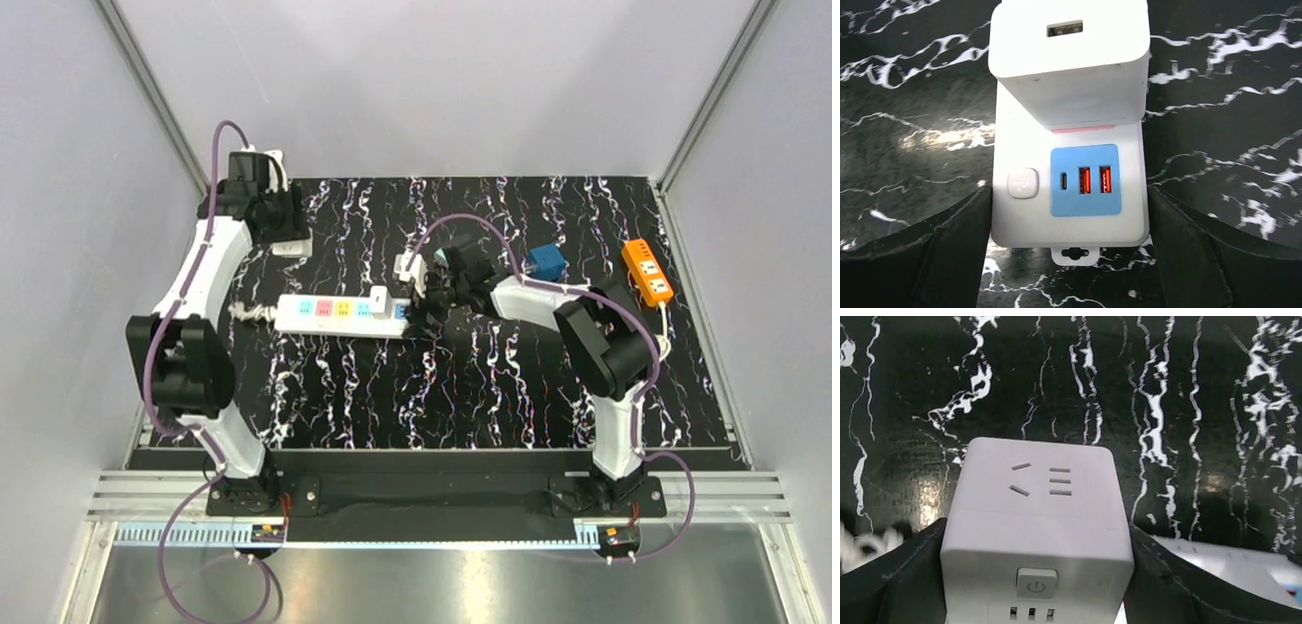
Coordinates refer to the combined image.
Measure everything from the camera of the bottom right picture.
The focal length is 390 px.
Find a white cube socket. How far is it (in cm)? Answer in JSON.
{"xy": [1037, 538], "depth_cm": 11.6}
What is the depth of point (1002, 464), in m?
0.138
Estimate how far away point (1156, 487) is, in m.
0.346
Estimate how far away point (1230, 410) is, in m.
0.346
